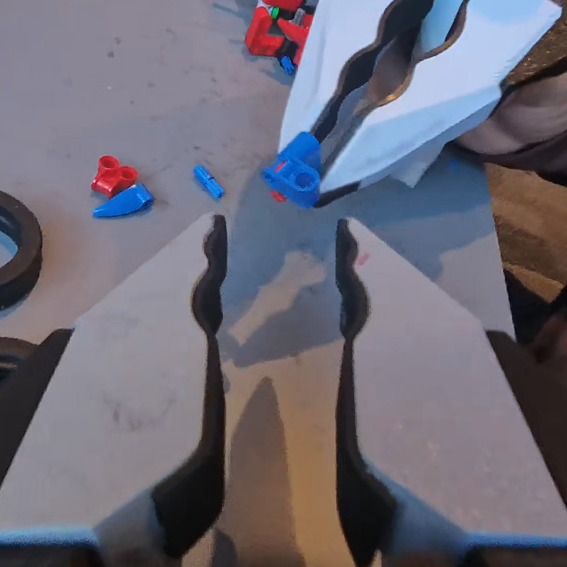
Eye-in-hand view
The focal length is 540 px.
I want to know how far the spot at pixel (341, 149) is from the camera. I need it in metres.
Around 0.151 m
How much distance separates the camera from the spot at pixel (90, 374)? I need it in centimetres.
Around 8.5 cm
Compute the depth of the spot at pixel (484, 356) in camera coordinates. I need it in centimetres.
Around 8.9 cm
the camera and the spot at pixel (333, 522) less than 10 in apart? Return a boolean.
True
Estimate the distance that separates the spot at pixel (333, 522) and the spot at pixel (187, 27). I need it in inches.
Around 9.9 in
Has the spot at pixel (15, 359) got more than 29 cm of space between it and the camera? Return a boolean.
False
